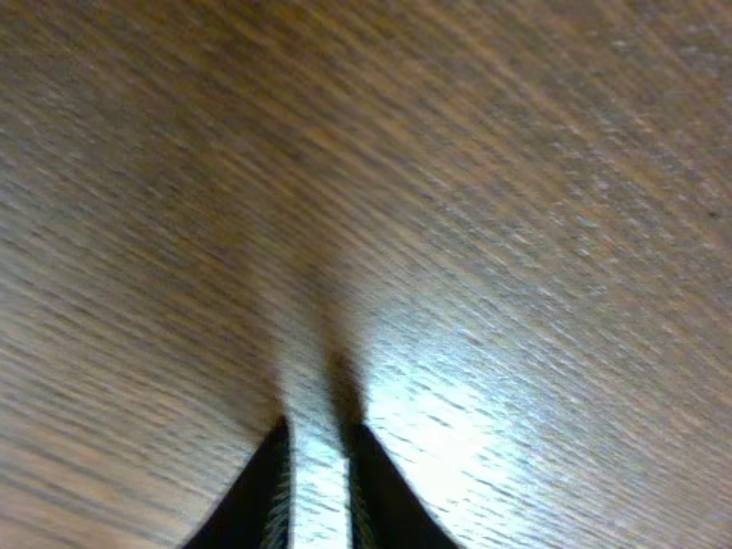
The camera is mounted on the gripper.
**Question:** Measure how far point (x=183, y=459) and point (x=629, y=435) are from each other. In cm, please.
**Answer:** About 9.3 centimetres

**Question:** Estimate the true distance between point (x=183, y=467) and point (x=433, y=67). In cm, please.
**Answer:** About 8.4 centimetres

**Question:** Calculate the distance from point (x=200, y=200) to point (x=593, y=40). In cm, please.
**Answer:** About 5.9 centimetres

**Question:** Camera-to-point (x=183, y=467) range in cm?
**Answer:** About 9.5 centimetres

